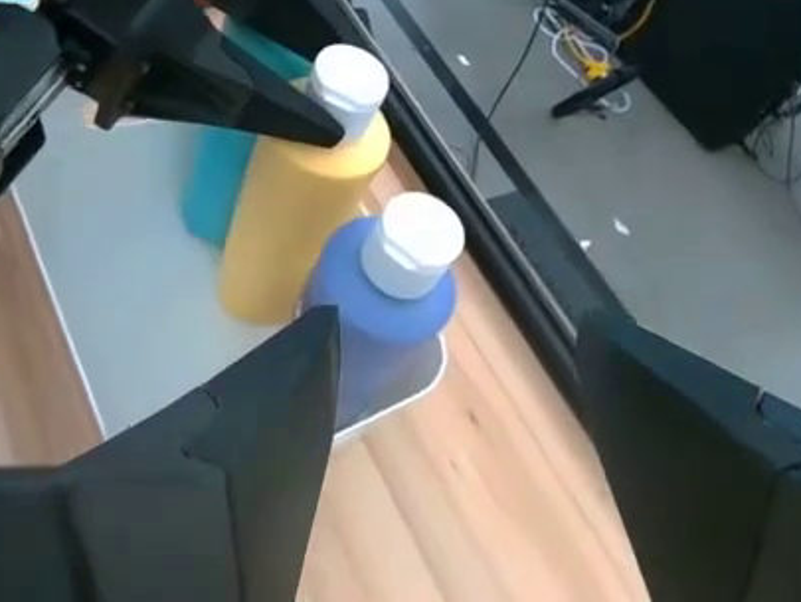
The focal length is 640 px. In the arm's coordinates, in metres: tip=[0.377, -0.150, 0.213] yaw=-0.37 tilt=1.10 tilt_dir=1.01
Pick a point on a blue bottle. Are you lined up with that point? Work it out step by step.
Blue bottle: at (384, 296)
Going straight down, the gripper lands: below the picture
Offset right in the picture ≈ 0.007 m
Offset up in the picture ≈ 0.067 m
Picture right, in the arm's axes = (cos(yaw), sin(yaw)) = (cos(-0.37), sin(-0.37)) = (0.932, -0.362)
Picture up, in the arm's axes = (-sin(yaw), cos(yaw)) = (0.362, 0.932)
Move = offset right × picture right + offset up × picture up = 0.007 × (0.932, -0.362) + 0.067 × (0.362, 0.932) = (0.031, 0.060) m
Goal = tip + move = (0.377, -0.150) + (0.031, 0.060) = (0.408, -0.090) m
Length of the move = √(0.031² + 0.060²) = 0.068 m
Lined up (within 0.02 m)? 0.068 ≥ 0.02, so no
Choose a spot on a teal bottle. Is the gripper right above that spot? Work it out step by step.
Teal bottle: at (212, 187)
Going straight down, the gripper lands: below the picture
Offset right in the picture ≈ -0.059 m
Offset up in the picture ≈ 0.183 m
Picture right, in the arm's axes = (cos(yaw), sin(yaw)) = (cos(-0.37), sin(-0.37)) = (0.932, -0.362)
Picture up, in the arm's axes = (-sin(yaw), cos(yaw)) = (0.362, 0.932)
Move = offset right × picture right + offset up × picture up = -0.059 × (0.932, -0.362) + 0.183 × (0.362, 0.932) = (0.011, 0.192) m
Goal = tip + move = (0.377, -0.150) + (0.011, 0.192) = (0.388, 0.042) m
Length of the move = √(0.011² + 0.192²) = 0.192 m
Lined up (within 0.02 m)? 0.192 ≥ 0.02, so no
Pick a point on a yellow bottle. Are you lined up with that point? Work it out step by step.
Yellow bottle: at (301, 187)
Going straight down, the gripper lands: below the picture
Offset right in the picture ≈ -0.023 m
Offset up in the picture ≈ 0.120 m
Picture right, in the arm's axes = (cos(yaw), sin(yaw)) = (cos(-0.37), sin(-0.37)) = (0.932, -0.362)
Picture up, in the arm's axes = (-sin(yaw), cos(yaw)) = (0.362, 0.932)
Move = offset right × picture right + offset up × picture up = -0.023 × (0.932, -0.362) + 0.120 × (0.362, 0.932) = (0.022, 0.120) m
Goal = tip + move = (0.377, -0.150) + (0.022, 0.120) = (0.399, -0.030) m
Length of the move = √(0.022² + 0.120²) = 0.122 m
Lined up (within 0.02 m)? 0.122 ≥ 0.02, so no
